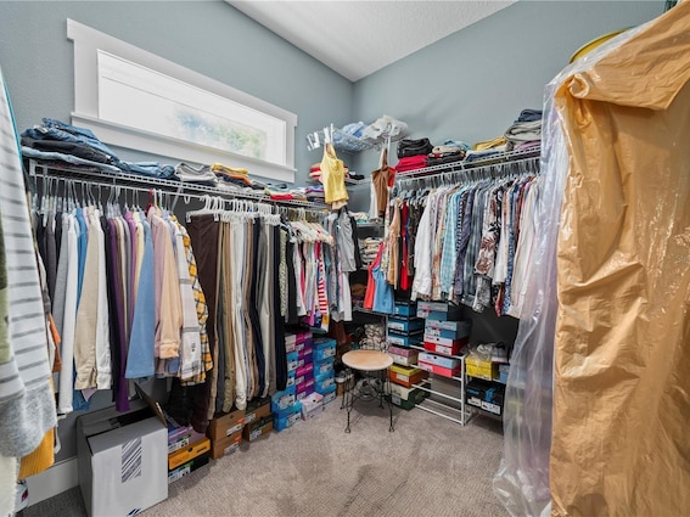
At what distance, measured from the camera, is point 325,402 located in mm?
2532

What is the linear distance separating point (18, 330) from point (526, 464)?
175 centimetres

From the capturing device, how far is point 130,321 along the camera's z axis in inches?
55.0

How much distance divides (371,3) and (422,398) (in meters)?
3.10

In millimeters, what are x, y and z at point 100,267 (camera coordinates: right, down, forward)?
(-1073, 37, 1310)

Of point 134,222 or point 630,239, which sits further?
point 134,222

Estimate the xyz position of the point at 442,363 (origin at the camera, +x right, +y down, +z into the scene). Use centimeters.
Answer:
(72, 78, 237)

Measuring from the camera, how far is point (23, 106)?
1501 millimetres

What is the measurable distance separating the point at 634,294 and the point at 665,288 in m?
0.08

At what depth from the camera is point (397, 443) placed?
2.05 m

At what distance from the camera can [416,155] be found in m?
2.58

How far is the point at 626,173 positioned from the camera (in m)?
1.10

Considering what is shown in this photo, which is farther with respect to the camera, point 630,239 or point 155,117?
point 155,117

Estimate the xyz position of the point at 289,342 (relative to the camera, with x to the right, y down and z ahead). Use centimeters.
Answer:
(-42, 62, 229)

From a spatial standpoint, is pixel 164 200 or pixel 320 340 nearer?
pixel 164 200

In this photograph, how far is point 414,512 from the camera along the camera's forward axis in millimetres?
1513

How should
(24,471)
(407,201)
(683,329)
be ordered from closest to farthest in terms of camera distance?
(24,471) < (683,329) < (407,201)

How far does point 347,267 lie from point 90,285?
68.9 inches

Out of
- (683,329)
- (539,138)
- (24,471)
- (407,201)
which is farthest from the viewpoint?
(407,201)

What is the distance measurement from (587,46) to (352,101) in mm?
2418

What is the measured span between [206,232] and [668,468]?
2.08 metres

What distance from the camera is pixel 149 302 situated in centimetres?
140

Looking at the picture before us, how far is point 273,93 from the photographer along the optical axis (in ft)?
8.77
